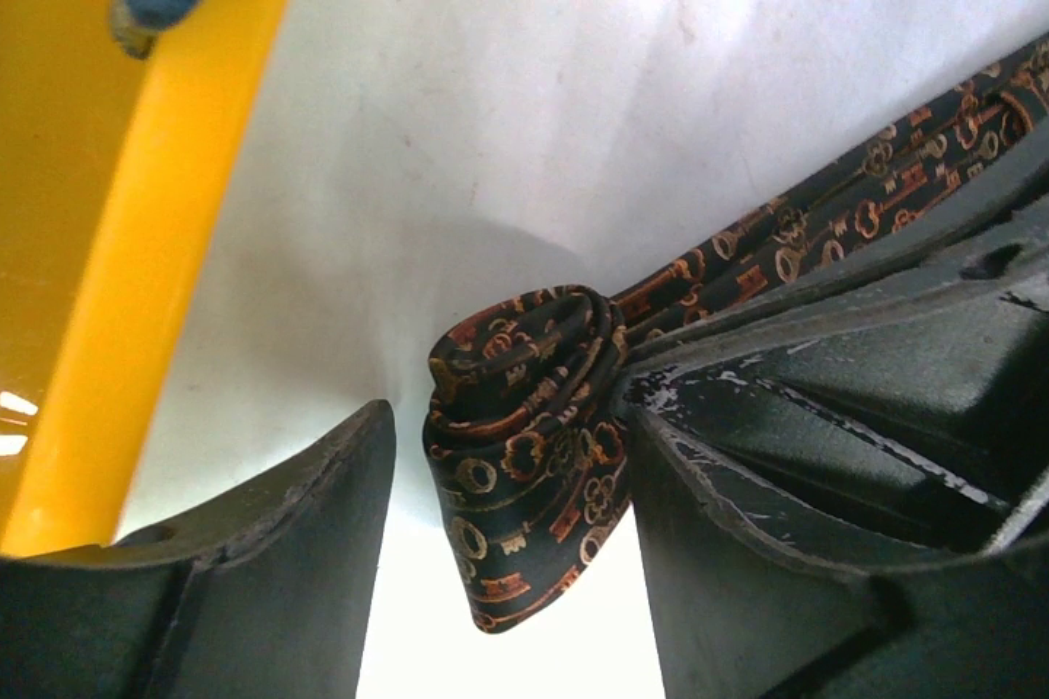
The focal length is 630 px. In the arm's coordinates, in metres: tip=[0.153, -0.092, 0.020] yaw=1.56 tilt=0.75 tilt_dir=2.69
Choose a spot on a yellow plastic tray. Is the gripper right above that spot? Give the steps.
Yellow plastic tray: pixel (67, 144)
Spot straight below the gripper: (505, 424)
Offset right in the picture ≈ -0.083 m
Offset up in the picture ≈ 0.063 m
Picture right, in the arm's axes = (cos(yaw), sin(yaw)) = (cos(1.56), sin(1.56)) = (0.011, 1.000)
Picture up, in the arm's axes = (-sin(yaw), cos(yaw)) = (-1.000, 0.011)
Move = offset right × picture right + offset up × picture up = -0.083 × (0.011, 1.000) + 0.063 × (-1.000, 0.011) = (-0.064, -0.082) m
Goal = tip + move = (0.153, -0.092) + (-0.064, -0.082) = (0.089, -0.174) m
Distance to move = √((-0.064)² + (-0.082)²) = 0.104 m
Lined up (within 0.02 m)? 0.104 ≥ 0.02, so no
